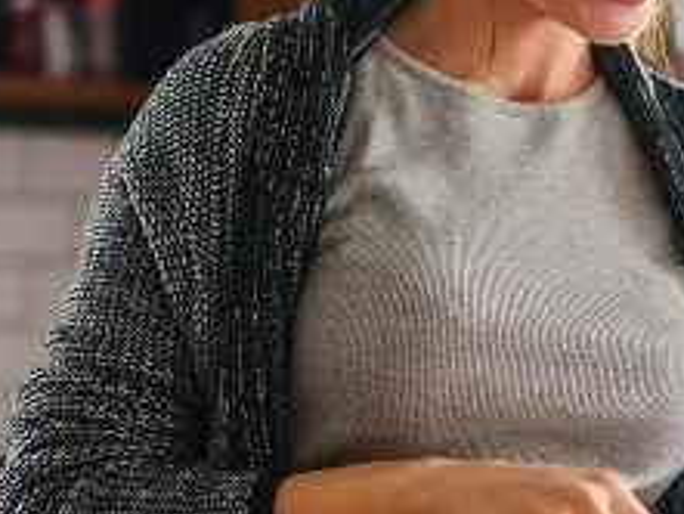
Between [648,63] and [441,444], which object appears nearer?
[441,444]

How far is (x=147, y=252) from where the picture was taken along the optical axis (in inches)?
60.4

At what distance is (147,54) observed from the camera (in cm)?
434

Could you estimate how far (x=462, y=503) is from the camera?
4.51 ft

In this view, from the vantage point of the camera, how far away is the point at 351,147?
161 cm

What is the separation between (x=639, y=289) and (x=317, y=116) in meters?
0.23

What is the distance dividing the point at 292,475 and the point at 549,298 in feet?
0.69

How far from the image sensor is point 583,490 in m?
1.34

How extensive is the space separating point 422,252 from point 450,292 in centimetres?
3

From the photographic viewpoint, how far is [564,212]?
163 cm

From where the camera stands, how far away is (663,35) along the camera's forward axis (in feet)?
6.32

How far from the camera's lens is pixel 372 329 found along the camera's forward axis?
155 cm

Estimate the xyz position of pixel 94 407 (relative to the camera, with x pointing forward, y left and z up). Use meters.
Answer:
(1.48, 0.14, -0.08)

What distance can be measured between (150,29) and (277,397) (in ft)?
9.34

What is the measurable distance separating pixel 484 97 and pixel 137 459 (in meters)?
0.35

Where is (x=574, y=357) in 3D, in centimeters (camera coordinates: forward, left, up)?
(157, -14, -6)

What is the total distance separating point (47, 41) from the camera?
4.03 m

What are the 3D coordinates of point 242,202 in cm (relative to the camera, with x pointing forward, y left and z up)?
(154, 6, 3)

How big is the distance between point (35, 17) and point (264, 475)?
2634 millimetres
